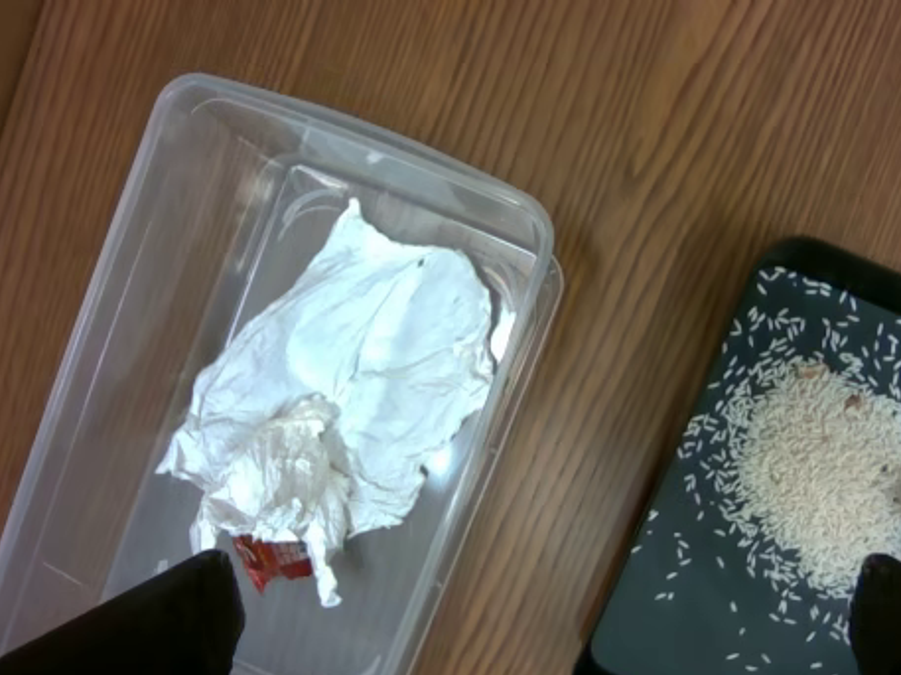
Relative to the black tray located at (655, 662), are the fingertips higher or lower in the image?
higher
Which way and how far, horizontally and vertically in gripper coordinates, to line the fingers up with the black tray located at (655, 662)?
right: 6.3 centimetres and down: 24.0 centimetres
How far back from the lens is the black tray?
36.4 centimetres
